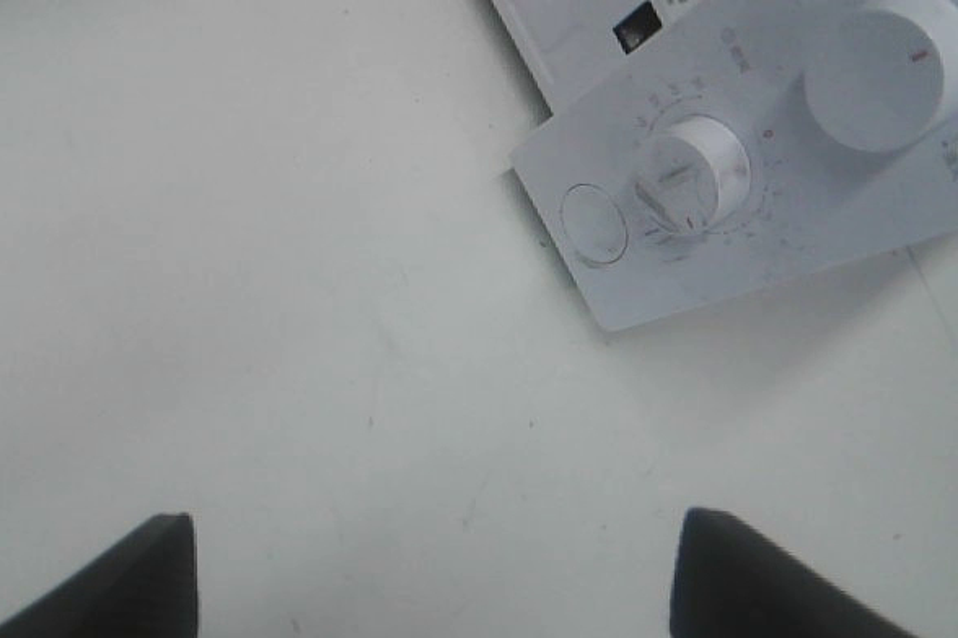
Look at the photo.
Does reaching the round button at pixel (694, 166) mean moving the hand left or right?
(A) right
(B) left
A
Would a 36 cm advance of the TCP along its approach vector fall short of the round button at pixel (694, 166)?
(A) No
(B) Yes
A
